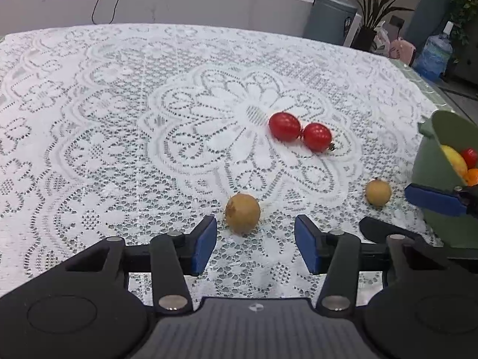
Input: In a selfie-style mirrored version of this photo, is the green bucket at 445,127 on the right side?
A) yes
B) no
Output: B)
Input: Which way in the image should the small tan-brown round fruit at 242,210 be dragged so it ends up nearer the small red round fruit at 470,154, right or left?
A) left
B) right
Output: B)
Input: Sliding the red cherry tomato at 284,126 straight sideways in the image until it meets the small red round fruit at 470,154, which direction would it travel: right or left?
A) right
B) left
Output: A)
Input: In pixel coordinates with the origin at the top-left and y increasing downward, which has the smaller y value: the small red round fruit at 470,154 or the small tan-brown round fruit at 242,210?
A) the small red round fruit
B) the small tan-brown round fruit
Output: A)
